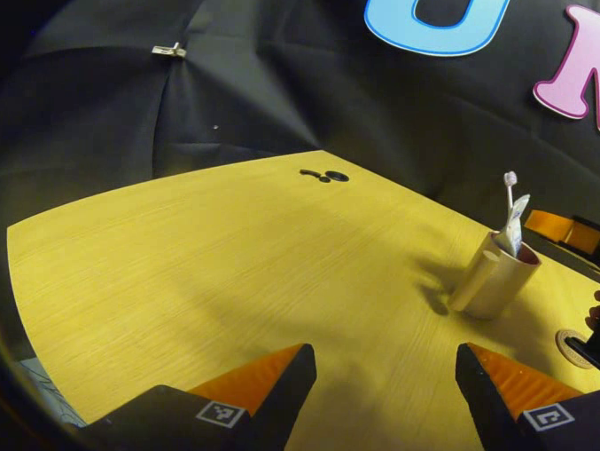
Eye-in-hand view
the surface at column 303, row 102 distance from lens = 26.0 inches
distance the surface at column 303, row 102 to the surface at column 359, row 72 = 6.7 inches
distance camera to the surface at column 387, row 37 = 17.6 inches
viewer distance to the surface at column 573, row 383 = 6.4 inches
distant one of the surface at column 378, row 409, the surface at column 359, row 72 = The surface at column 359, row 72
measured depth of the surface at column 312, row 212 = 17.2 inches
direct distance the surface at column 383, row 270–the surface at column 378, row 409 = 7.9 inches
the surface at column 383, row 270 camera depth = 13.3 inches
